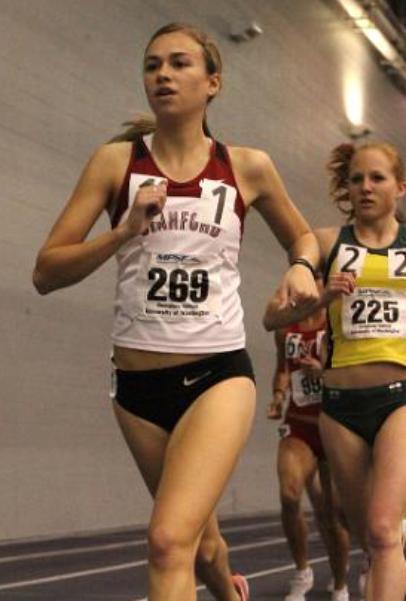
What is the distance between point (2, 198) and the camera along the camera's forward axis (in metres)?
13.4

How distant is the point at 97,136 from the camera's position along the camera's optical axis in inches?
606

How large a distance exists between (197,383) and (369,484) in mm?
1589

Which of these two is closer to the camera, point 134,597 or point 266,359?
point 134,597

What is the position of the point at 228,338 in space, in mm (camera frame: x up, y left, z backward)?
(-109, -73, -4316)

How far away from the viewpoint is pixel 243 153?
14.8ft

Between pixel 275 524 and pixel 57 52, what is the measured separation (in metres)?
6.50

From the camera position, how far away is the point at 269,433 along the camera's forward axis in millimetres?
21768

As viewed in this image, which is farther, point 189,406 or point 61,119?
point 61,119

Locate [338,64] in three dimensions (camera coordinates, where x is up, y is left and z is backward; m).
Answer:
(3.69, -2.13, -23.69)

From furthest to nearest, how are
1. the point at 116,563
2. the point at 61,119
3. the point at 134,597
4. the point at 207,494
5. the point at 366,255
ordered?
1. the point at 61,119
2. the point at 116,563
3. the point at 134,597
4. the point at 366,255
5. the point at 207,494

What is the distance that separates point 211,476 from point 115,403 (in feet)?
1.57

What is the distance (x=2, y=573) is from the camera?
10664 mm

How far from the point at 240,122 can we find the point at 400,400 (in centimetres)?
1380

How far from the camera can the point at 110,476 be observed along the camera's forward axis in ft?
51.9

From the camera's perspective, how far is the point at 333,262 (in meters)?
5.83

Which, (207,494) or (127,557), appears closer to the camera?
(207,494)

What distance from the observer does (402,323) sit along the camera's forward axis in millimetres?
5795

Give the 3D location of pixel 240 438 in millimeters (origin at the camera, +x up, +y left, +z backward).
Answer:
(-391, -105, -4246)

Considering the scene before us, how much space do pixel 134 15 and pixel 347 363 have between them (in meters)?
11.0

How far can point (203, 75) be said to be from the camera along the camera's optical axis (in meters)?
4.45

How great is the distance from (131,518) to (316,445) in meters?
7.56

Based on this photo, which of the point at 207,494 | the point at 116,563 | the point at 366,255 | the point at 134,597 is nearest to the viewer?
the point at 207,494
